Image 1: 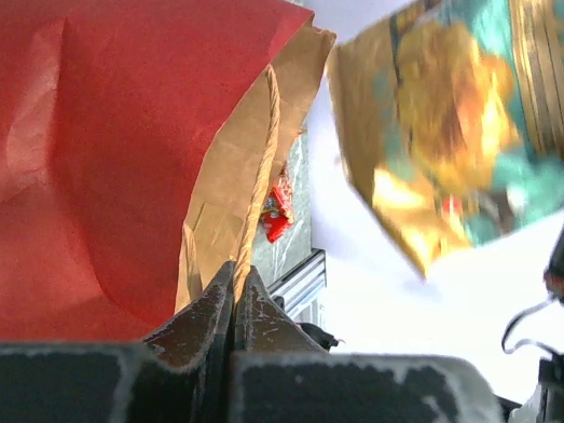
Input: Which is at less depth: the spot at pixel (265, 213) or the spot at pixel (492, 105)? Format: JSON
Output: {"answer": "spot at pixel (492, 105)"}
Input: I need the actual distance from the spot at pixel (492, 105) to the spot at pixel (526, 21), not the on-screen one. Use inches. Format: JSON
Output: {"answer_in": 2.0}
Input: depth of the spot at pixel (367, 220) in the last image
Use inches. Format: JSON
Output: {"answer_in": 34.4}
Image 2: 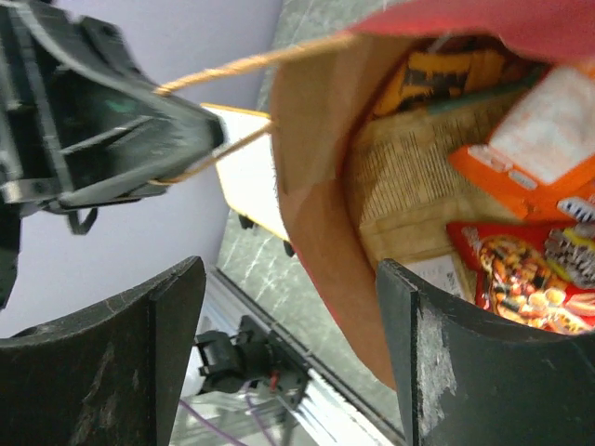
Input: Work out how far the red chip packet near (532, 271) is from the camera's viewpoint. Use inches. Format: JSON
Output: {"answer_in": 9.4}
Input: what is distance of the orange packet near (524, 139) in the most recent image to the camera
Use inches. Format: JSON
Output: {"answer_in": 9.5}
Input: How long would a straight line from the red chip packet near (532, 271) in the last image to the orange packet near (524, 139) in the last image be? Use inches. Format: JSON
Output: {"answer_in": 3.4}
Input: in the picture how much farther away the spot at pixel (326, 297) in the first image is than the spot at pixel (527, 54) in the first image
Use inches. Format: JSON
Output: {"answer_in": 28.6}
